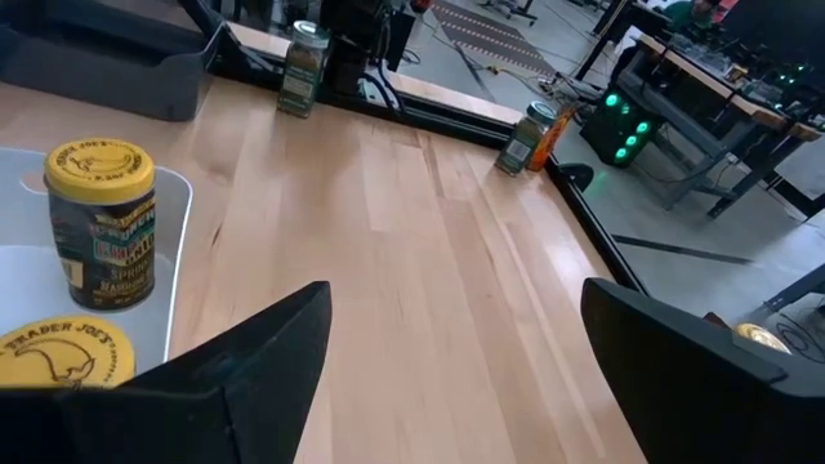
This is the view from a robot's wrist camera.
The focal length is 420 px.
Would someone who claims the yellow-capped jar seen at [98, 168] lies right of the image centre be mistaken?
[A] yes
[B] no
A

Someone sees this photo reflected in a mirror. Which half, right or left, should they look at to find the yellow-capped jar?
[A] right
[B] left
A

